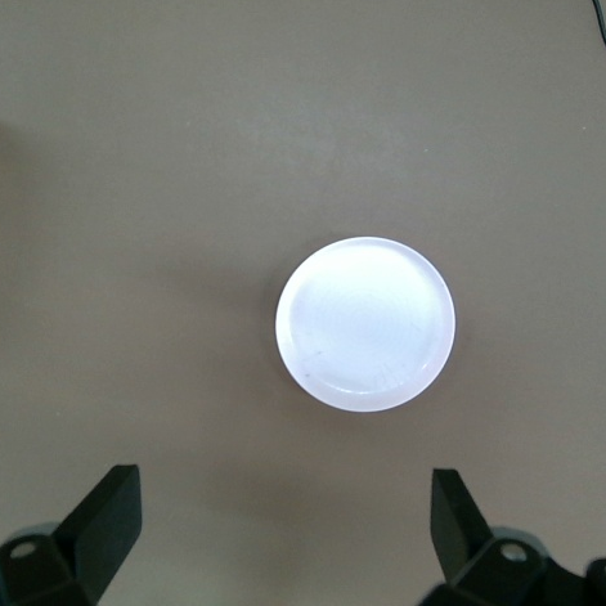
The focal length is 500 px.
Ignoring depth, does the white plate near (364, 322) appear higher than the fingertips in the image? Yes.
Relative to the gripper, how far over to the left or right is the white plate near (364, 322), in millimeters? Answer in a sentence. I need to move sideways to line up with the white plate near (364, 322), and the move is 58 millimeters to the right.
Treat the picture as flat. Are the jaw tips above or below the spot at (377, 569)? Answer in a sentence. The jaw tips appear above the spot at (377, 569) in the picture.
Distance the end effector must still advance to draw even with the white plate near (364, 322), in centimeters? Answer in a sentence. To be level with the white plate near (364, 322), the gripper must still advance 36.8 centimeters.
